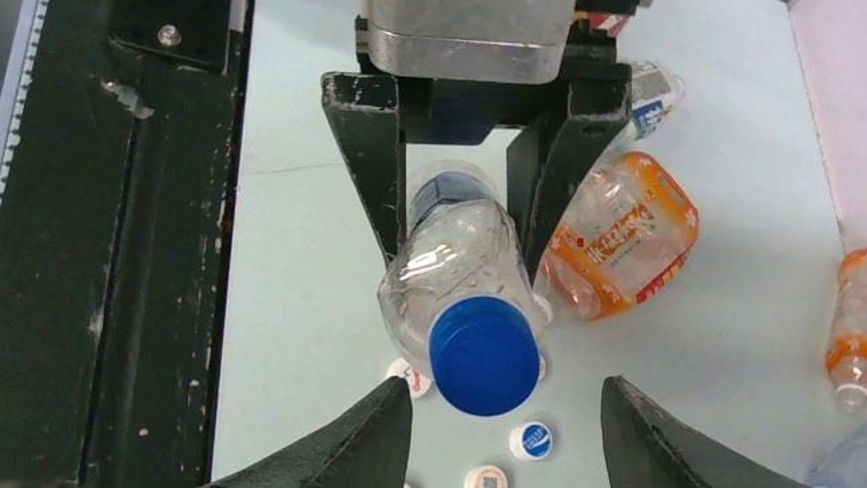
Prompt: Can I get the width of the blue cap seen at column 480, row 344?
Response: 2.9 cm

Prompt: closer to camera: the orange bottle seen at column 862, row 340 or the blue cap seen at column 480, row 344?
Response: The blue cap

